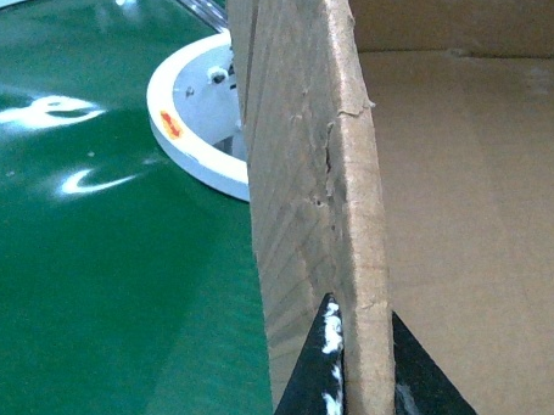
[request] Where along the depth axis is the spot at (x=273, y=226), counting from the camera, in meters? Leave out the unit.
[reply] 0.16
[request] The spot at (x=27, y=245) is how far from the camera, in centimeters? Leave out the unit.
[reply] 59
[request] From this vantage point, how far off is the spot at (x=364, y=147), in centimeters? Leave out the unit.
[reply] 8
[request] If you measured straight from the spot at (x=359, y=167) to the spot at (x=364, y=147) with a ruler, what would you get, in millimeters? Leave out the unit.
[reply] 4
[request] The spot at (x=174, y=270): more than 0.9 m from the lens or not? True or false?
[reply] false
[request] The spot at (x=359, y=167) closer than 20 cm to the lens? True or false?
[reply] true
